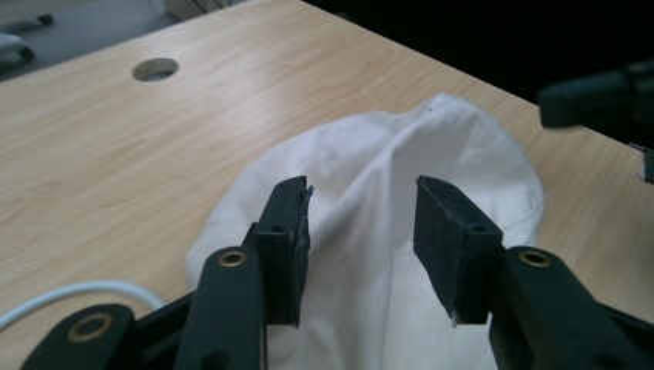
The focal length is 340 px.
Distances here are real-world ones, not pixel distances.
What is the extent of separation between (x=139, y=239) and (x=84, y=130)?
0.150m

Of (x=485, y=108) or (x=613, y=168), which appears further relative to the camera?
(x=485, y=108)

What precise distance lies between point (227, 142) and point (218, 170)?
34mm

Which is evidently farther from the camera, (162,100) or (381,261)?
(162,100)

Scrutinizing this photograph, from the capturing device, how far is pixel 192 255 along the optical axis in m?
0.216

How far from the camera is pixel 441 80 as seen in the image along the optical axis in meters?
0.372

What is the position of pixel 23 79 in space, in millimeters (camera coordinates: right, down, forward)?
(-330, -115, 361)

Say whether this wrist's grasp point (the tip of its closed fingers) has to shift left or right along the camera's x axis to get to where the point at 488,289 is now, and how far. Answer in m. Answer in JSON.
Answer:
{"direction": "right", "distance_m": 0.027}

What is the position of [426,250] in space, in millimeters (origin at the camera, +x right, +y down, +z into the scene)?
(28, 18, 94)

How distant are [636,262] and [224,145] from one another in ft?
1.061

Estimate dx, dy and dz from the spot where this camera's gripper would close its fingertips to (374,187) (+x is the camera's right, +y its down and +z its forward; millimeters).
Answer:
(15, -6, 60)

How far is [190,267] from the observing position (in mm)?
210

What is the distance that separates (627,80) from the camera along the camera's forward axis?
173 mm

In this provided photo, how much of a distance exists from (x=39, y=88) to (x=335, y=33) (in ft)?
1.124

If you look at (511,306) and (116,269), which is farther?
(116,269)

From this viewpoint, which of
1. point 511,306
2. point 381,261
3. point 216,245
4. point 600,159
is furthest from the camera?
point 600,159

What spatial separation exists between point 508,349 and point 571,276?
0.062 ft

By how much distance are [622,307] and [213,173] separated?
29.9 centimetres

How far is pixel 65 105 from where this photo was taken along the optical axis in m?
0.332

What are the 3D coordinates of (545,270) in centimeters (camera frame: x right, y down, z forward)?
(4.1, 1.6, 6.3)

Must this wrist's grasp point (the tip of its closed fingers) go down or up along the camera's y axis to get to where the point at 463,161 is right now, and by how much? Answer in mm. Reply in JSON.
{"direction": "up", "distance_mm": 23}

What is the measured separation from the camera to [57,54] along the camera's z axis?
142.3cm

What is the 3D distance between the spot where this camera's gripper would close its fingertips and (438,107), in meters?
0.110

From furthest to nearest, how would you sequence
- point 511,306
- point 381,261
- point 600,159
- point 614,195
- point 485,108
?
point 485,108
point 600,159
point 614,195
point 381,261
point 511,306

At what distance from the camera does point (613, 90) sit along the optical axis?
0.174 metres

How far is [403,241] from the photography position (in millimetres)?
219

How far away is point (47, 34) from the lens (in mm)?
1530
